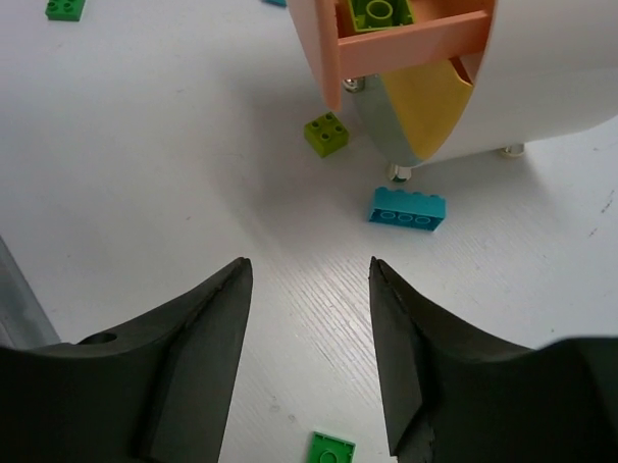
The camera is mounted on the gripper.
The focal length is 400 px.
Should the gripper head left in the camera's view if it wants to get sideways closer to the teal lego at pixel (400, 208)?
no
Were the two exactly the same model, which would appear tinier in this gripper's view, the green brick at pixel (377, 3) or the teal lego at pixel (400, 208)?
the teal lego
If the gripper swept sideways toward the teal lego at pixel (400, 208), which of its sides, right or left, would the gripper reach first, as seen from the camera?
left
